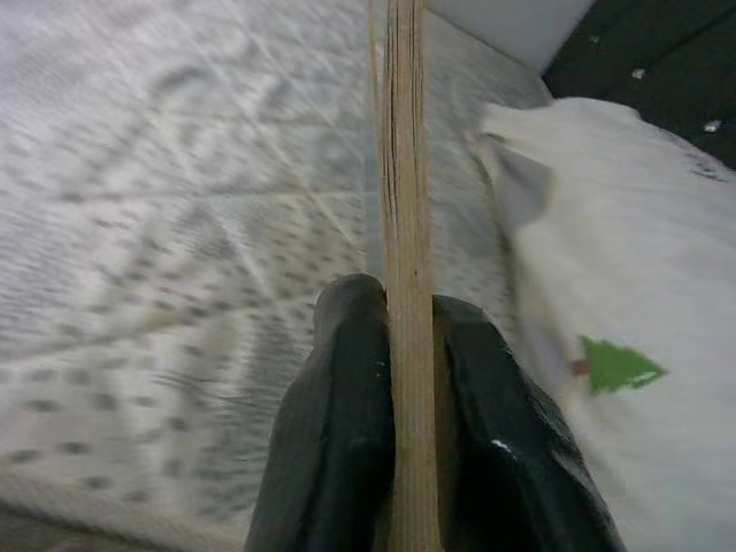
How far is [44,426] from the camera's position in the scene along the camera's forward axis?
0.195 m

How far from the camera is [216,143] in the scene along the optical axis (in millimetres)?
385

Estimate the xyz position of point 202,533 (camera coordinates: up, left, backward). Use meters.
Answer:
(-0.109, 0.071, -0.197)

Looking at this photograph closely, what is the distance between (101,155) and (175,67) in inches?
6.52

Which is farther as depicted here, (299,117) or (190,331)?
(299,117)

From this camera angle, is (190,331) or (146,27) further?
(146,27)

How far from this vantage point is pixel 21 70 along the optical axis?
1.097 feet

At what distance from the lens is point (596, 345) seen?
0.996 ft

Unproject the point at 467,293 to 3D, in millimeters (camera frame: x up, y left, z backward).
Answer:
(-17, -86, -414)

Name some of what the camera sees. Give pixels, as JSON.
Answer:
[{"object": "book", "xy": [403, 230]}]

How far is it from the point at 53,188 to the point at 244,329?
5.60 inches

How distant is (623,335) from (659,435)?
67mm

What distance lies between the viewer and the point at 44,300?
0.230 meters

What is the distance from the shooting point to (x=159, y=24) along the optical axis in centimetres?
47.8

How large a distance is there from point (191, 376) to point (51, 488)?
0.238 feet

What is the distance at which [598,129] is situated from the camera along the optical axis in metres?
0.514

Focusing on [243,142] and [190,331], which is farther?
[243,142]

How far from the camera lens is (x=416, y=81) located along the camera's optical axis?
0.314 feet
